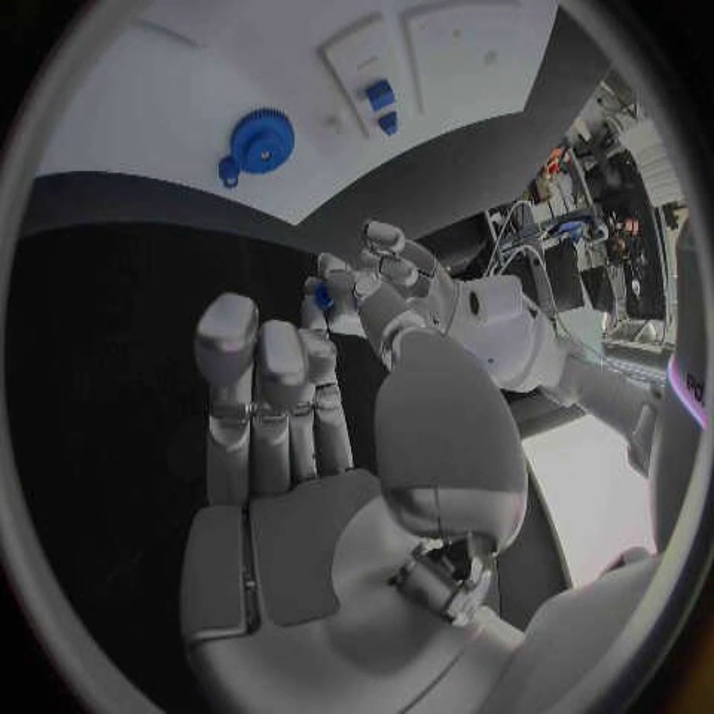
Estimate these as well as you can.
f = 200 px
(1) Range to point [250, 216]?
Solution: 23.8 centimetres
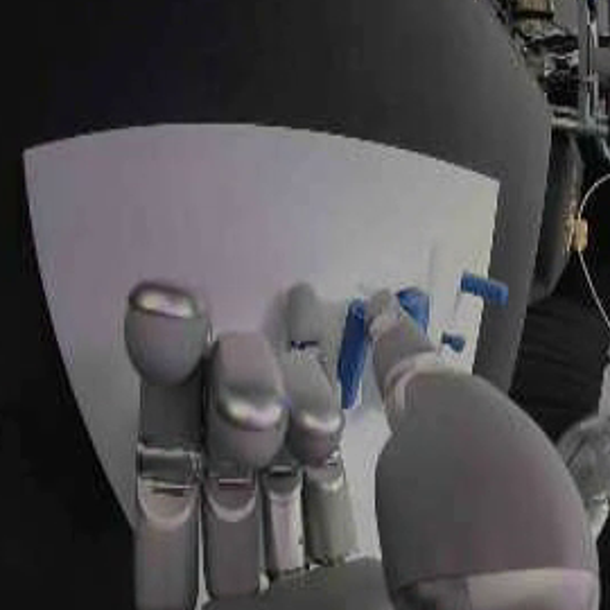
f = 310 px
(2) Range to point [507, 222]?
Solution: 36.0 centimetres
